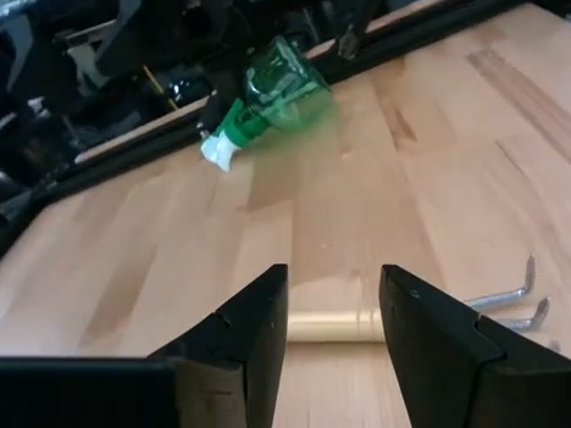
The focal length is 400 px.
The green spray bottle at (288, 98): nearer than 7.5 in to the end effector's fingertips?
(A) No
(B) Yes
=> A
